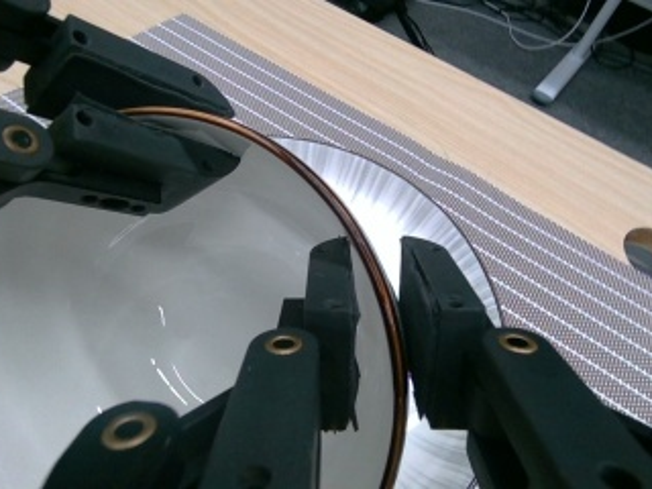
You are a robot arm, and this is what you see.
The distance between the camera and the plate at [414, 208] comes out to 8.4 in.
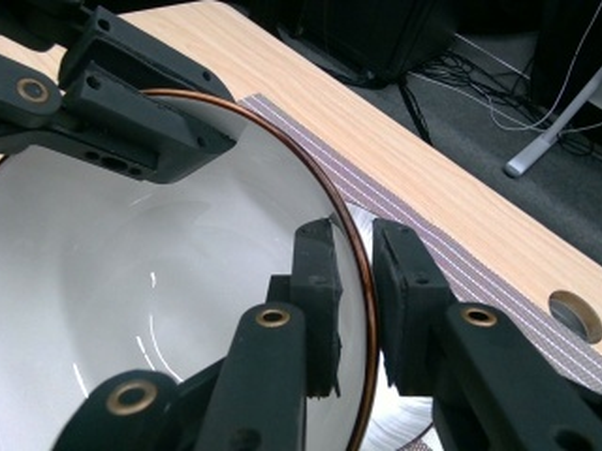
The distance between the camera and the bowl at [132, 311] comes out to 5.4 in.
